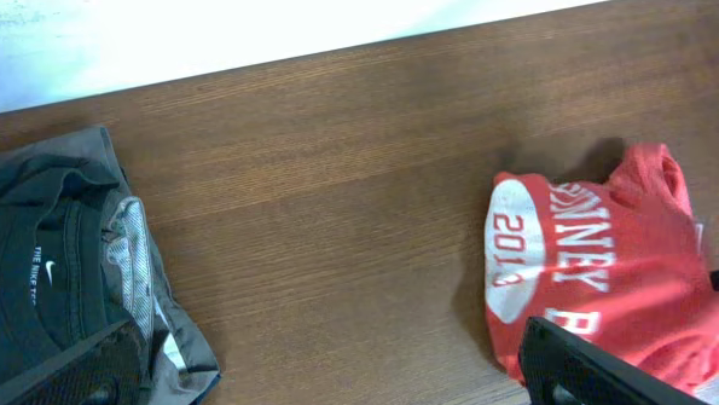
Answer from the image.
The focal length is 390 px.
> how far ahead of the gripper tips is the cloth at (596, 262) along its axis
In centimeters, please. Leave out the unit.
22.4
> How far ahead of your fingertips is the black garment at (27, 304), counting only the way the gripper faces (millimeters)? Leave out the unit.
153
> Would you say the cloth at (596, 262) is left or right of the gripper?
right
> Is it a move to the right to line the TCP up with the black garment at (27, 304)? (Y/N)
N
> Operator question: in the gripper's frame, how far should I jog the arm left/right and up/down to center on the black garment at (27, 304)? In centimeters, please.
22.7 to the left, 12.3 down
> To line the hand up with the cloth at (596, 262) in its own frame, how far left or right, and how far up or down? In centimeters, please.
24.0 to the right, 13.4 down
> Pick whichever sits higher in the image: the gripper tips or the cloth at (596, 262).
the cloth at (596, 262)
